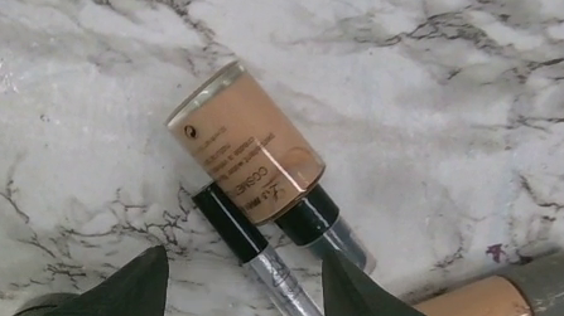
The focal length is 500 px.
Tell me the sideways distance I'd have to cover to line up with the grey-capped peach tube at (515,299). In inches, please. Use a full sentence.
The arm's lateral step to align the jaws with the grey-capped peach tube at (515,299) is 4.4 inches right.
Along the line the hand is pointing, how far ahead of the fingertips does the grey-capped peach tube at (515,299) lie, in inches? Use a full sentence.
The approach depth from the fingertips to the grey-capped peach tube at (515,299) is about 0.7 inches.
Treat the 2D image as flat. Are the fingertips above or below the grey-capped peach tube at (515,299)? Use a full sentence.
The fingertips appear above the grey-capped peach tube at (515,299) in the 2D image.
